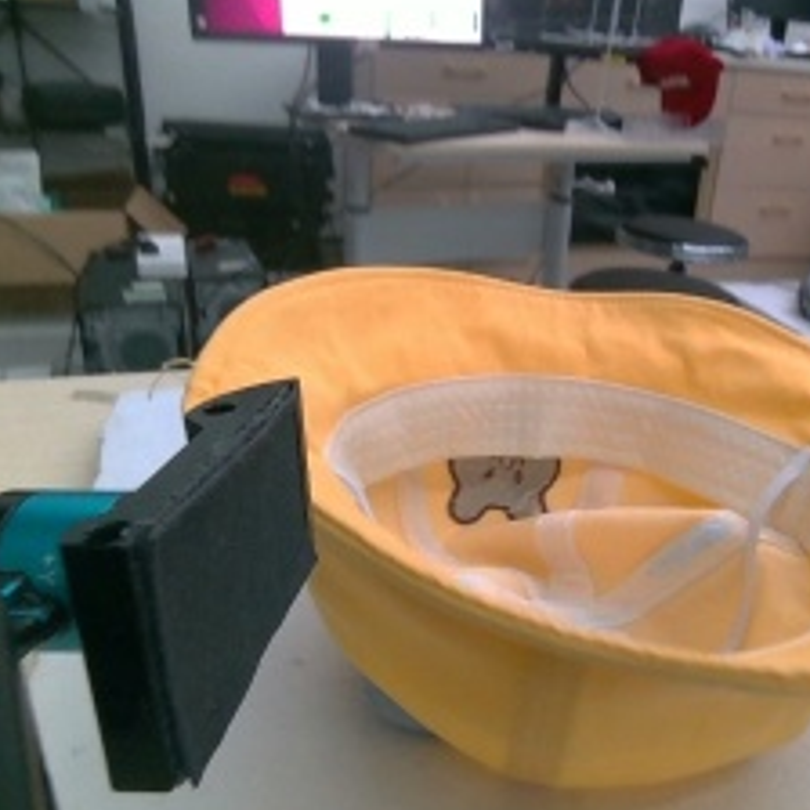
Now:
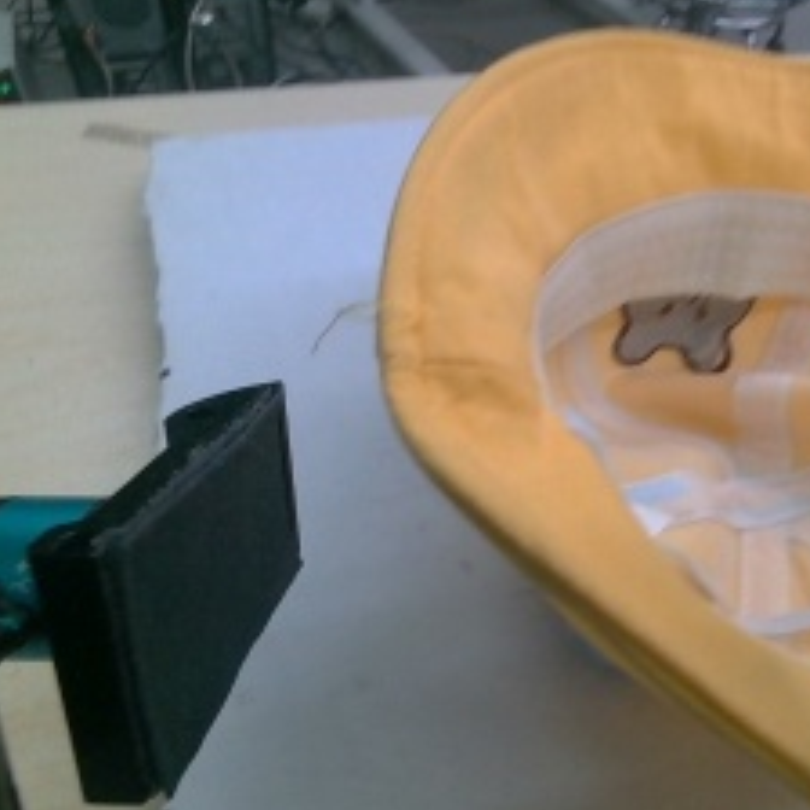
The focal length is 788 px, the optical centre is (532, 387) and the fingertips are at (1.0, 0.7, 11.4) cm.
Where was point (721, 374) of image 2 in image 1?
[528, 518]
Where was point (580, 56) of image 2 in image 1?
[396, 278]
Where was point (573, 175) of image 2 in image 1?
[383, 348]
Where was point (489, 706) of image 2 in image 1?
[311, 780]
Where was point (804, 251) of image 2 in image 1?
[586, 419]
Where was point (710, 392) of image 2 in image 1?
[518, 531]
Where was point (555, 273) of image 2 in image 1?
[364, 409]
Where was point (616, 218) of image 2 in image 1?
[423, 383]
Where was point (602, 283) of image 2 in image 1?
[416, 434]
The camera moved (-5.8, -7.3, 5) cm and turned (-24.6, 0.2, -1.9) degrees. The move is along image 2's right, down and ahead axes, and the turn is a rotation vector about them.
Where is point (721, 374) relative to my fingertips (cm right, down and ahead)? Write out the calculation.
In image 1: (528, 518)
Lens distortion: small
Corrected for the turn = (528, 518) rotated by (24.6, -0.2, 1.9) degrees = (526, 173)
Shift in y = 173 - 374 = -201 px
Pixels from centre = 173 - 387 = -214 px
Depth = (focal length * move down - pixels from centre * move ahead) / shift = (788 * (-7.3) - (-214) * 5) / (-201) = (-5752.4 - (-1070)) / (-201) = -4682.4 / (-201) = 23.3 cm
Right of the camera = (x - centre x) * depth / focal length = (721 - 532) * 23.3 / 788 = 5.6 cm
Down from the camera = (y - centre y) * depth / focal length = (374 - 387) * 23.3 / 788 = -0.4 cm
Offset = (right, down, depth) - fingertips = (5.6, -0.4, 23.3) - (1.0, 0.7, 11.4) = (4.6, -1.1, 11.9) cm
Between the fingers? no
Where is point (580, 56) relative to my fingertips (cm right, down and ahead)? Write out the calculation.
In image 1: (396, 278)
Lens distortion: small
Corrected for the turn = (396, 278) rotated by (24.6, -0.2, 1.9) degrees = (380, -121)
Shift in x = 380 - 580 = -200 px
Pixels from centre = 380 - 532 = -152 px
Depth = (focal length * move right - pixels from centre * move ahead) / shift = (788 * (-5.8) - (-152) * 5) / (-200) = (-4570.4 - (-760)) / (-200) = -3810.4 / (-200) = 19.1 cm
Right of the camera = (x - centre x) * depth / focal length = (580 - 532) * 19.1 / 788 = 1.2 cm
Down from the camera = (y - centre y) * depth / focal length = (56 - 387) * 19.1 / 788 = -8.0 cm
Offset = (right, down, depth) - fingertips = (1.2, -8.0, 19.1) - (1.0, 0.7, 11.4) = (0.2, -8.7, 7.7) cm
Between the fingers? no
